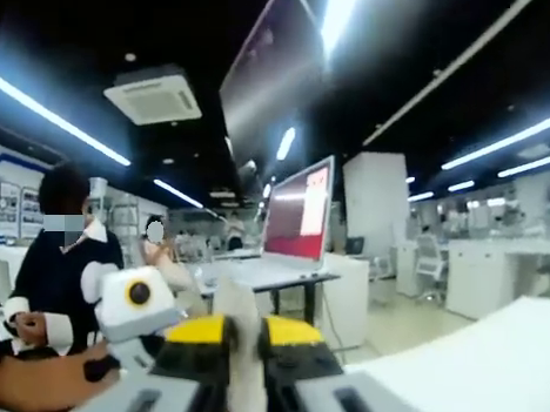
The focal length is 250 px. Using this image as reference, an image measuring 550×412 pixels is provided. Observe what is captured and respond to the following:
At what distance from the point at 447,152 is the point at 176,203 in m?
6.69

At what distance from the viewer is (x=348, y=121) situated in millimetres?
3753

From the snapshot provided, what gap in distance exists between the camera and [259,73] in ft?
2.09

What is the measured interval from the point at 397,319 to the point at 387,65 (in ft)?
9.33

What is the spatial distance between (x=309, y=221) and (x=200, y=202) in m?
5.69

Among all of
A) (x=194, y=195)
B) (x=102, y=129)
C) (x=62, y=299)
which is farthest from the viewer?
(x=194, y=195)

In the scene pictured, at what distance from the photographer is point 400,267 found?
334.6cm

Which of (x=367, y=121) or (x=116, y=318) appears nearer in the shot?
(x=116, y=318)

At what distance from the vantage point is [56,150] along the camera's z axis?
11.081 feet

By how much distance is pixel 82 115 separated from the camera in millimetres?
2518

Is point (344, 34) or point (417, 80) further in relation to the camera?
point (417, 80)

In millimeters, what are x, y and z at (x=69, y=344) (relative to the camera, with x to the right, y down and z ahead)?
(-587, 413, 445)

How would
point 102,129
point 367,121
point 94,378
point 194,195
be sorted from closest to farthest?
point 94,378, point 102,129, point 367,121, point 194,195

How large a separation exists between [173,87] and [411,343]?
3.40 meters

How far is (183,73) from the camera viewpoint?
2061mm

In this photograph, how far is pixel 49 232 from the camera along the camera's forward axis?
23.38 inches

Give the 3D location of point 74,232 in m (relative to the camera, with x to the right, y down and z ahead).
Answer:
(-0.692, 0.093, 0.646)

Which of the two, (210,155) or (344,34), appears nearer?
(344,34)

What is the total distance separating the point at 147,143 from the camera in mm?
3884

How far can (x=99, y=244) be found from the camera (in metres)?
0.70

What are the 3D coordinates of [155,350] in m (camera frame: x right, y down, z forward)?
(-0.110, 0.139, 0.185)

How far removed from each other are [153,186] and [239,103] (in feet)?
19.18

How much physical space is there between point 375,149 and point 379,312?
3412mm
